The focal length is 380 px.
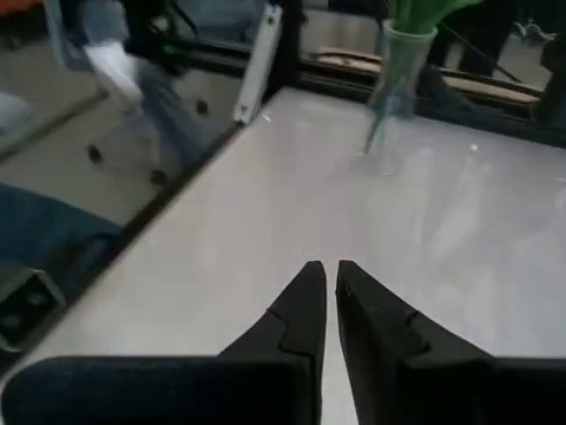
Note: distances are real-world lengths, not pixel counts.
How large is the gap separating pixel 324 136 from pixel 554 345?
305mm

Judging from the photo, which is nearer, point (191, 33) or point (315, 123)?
point (315, 123)

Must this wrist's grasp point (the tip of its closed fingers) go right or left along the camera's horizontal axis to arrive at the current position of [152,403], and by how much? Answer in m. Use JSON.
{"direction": "left", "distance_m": 0.026}

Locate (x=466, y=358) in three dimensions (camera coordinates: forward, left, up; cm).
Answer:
(5.4, -2.7, -2.1)

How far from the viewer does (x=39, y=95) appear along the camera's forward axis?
224.9cm

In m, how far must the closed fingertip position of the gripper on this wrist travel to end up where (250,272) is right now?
0.208

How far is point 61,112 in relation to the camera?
2105mm

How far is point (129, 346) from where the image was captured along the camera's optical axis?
0.264 meters

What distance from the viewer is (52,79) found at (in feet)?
7.875

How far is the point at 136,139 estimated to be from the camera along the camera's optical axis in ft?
6.263

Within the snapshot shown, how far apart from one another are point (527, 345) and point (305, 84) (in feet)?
1.353

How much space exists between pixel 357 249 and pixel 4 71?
2982mm

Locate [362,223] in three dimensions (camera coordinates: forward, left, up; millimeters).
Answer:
(352, -74, -10)

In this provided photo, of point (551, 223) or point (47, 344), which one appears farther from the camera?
point (551, 223)

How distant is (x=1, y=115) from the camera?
2.336 ft

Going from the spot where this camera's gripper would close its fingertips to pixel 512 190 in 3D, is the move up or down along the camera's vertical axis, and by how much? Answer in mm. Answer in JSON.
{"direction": "up", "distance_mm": 42}

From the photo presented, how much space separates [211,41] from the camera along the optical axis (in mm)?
619

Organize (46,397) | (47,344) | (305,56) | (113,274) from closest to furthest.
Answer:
(46,397) < (47,344) < (113,274) < (305,56)

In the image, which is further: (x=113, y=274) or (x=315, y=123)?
(x=315, y=123)

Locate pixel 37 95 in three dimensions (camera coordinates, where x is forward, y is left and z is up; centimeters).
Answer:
(224.9, 142.9, 68.2)

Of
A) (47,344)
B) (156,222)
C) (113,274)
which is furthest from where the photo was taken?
(156,222)

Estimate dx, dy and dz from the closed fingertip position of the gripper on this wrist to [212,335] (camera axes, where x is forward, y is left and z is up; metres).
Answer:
(0.161, 0.064, -0.068)

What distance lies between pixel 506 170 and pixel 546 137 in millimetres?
86

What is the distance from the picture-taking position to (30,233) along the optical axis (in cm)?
69.8

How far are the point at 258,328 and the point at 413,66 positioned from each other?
1.075ft

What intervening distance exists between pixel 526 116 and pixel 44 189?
1766mm

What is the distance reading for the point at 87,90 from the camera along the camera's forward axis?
2.295 metres
